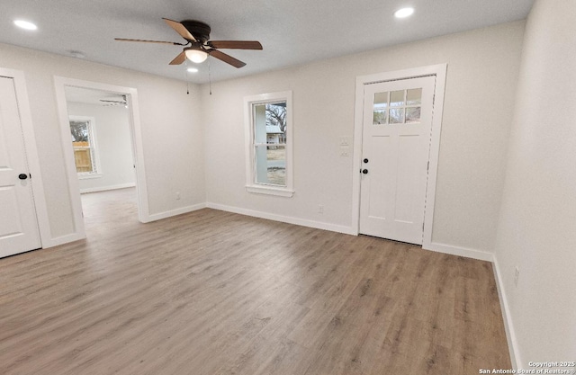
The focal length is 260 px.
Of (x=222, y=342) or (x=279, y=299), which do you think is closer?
(x=222, y=342)

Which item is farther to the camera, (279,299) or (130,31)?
(130,31)

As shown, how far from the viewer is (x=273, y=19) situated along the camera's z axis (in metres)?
2.50

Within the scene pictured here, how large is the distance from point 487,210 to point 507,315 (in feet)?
4.34

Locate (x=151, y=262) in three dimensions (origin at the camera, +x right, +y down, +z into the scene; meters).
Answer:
(-1.58, 0.86, 3.00)

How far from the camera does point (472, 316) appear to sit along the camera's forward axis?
1994 mm

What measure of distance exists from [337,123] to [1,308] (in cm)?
397

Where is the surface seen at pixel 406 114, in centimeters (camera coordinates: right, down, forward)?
(148, -91, 325)

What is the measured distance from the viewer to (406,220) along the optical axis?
3.40m

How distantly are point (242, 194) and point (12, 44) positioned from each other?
140 inches

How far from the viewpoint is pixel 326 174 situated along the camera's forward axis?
3.96 m

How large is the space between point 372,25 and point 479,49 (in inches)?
46.2

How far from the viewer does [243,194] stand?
5012 millimetres

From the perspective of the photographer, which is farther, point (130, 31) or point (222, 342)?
point (130, 31)

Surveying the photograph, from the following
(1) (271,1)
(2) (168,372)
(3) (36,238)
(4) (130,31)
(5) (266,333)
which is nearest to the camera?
(2) (168,372)

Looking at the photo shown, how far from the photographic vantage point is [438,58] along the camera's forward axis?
9.68 feet

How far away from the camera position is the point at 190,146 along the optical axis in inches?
204

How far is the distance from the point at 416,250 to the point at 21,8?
4660 mm

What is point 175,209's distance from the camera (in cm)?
501

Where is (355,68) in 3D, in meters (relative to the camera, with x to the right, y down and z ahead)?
(0.92, -1.60, 3.50)

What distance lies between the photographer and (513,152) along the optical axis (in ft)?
7.79

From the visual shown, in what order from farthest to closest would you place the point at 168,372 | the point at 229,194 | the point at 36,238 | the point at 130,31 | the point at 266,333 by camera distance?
the point at 229,194 > the point at 36,238 > the point at 130,31 > the point at 266,333 > the point at 168,372

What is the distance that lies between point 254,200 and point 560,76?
13.6 ft
